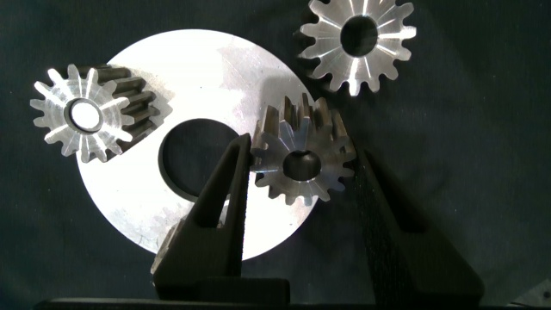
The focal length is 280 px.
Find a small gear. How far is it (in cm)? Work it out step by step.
Position in the image: (300, 161)
Opposite edges: (251, 149), (354, 149)
Span in the image = 354 - 251 = 103 px
True span ≈ 4.0 cm
Depth = focal length · true span / span in the image = 280 · 4.0 / 103 = 10.9 cm
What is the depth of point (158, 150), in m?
0.153
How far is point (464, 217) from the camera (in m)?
0.186
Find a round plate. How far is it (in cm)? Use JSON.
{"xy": [137, 214], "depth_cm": 16.6}
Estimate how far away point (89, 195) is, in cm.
16.5
